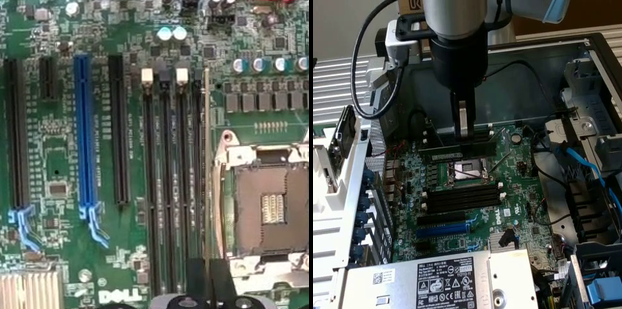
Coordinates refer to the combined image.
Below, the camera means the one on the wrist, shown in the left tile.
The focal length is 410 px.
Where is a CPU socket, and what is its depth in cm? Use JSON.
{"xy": [271, 200], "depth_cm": 26.4}
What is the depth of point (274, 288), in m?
0.27
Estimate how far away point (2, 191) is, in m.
0.25
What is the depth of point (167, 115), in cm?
25.5
